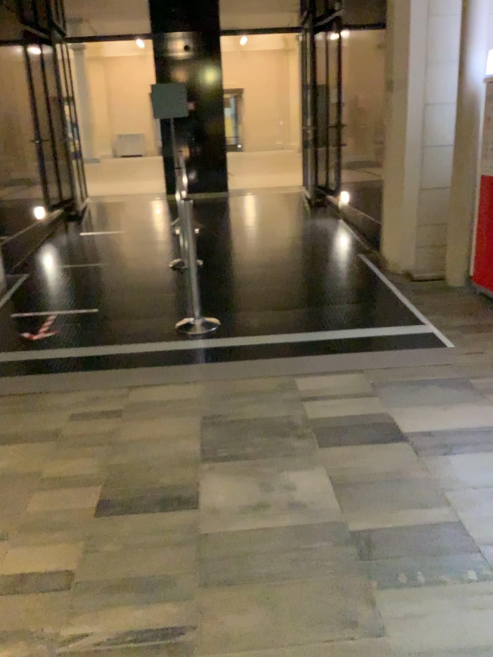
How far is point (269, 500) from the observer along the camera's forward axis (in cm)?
257

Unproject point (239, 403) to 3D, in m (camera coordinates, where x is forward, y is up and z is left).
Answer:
(3.50, -0.45, 0.04)

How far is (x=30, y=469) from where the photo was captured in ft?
9.46

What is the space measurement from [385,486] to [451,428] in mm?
655

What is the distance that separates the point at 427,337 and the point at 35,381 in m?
2.74

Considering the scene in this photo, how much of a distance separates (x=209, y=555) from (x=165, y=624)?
35 centimetres

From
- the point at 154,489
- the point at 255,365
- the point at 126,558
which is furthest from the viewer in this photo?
the point at 255,365

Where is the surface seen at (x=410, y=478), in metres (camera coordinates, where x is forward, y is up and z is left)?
(2.67, -0.68, -0.74)

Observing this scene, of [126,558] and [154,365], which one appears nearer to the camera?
[126,558]

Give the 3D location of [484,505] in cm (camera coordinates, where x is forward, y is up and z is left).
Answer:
(245, -73, -98)

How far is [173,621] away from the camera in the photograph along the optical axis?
6.44 feet

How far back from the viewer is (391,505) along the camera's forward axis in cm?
249

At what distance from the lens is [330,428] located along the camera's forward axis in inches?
124

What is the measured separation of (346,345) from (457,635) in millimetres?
2487

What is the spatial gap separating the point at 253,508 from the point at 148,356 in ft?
6.28

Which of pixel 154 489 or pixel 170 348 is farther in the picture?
pixel 170 348

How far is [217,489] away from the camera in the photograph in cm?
267

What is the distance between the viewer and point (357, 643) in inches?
72.5

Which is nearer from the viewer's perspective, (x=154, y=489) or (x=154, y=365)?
(x=154, y=489)

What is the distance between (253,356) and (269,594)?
2201mm

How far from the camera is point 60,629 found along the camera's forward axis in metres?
1.95

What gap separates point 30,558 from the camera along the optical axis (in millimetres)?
2285

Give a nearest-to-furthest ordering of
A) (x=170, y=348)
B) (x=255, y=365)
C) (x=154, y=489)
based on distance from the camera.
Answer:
(x=154, y=489), (x=255, y=365), (x=170, y=348)
